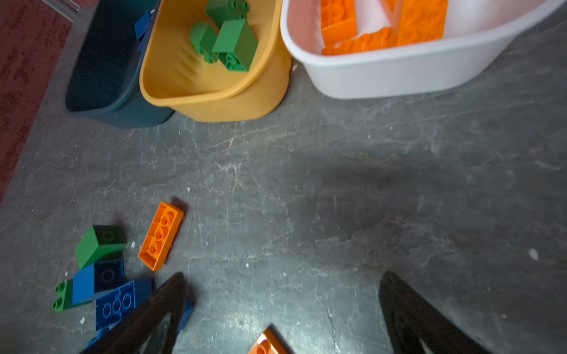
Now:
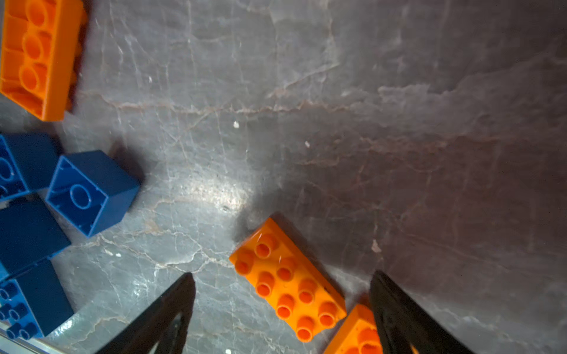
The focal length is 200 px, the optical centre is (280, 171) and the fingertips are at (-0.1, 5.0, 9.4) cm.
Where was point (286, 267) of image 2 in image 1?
out of view
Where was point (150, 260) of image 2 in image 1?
out of view
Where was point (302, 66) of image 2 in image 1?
[277, 232]
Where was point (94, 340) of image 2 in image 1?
out of view
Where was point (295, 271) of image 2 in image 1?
out of view
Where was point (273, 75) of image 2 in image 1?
[264, 237]
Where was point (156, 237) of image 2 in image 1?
[196, 350]
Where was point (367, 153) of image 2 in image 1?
[317, 277]
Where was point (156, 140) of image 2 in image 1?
[205, 277]
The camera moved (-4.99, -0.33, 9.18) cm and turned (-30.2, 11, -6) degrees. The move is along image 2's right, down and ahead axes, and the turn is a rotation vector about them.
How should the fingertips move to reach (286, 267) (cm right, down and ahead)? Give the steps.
In image 1: out of view, so can't triangulate
Depth: about 10.3 cm
Right of the camera: about 0.3 cm
Down from the camera: about 4.6 cm
Offset = (right, down, depth) - fingertips = (0.3, 4.6, 10.3) - (-0.1, 5.0, 9.4) = (0.4, -0.4, 0.9) cm
Between the fingers? maybe
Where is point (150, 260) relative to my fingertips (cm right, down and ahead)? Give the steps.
In image 1: out of view, so can't triangulate
Depth: about 13.7 cm
Right of the camera: about -8.9 cm
Down from the camera: about 5.8 cm
Offset = (right, down, depth) - fingertips = (-8.9, 5.8, 13.7) - (-0.1, 5.0, 9.4) = (-8.8, 0.8, 4.3) cm
Between the fingers? no
